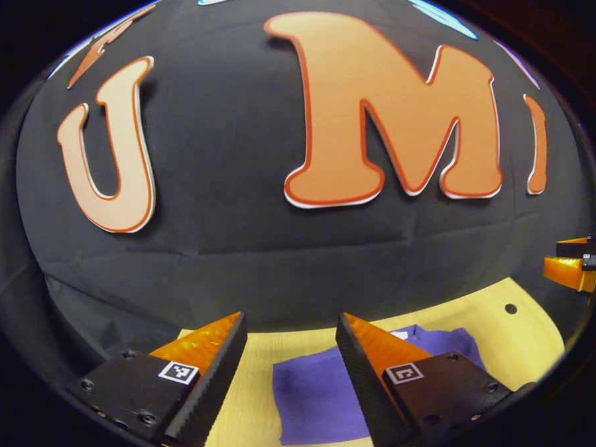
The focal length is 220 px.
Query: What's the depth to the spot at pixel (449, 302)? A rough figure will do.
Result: About 46 cm.
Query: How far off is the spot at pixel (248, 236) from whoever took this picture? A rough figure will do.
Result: About 28 cm.
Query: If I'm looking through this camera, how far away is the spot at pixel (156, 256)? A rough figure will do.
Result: About 31 cm.
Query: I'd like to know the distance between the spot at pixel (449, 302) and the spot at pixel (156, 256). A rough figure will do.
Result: About 74 cm.
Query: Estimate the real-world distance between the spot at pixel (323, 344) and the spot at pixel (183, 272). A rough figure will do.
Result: About 37 cm.
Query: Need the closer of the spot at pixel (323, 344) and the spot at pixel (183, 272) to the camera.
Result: The spot at pixel (183, 272).
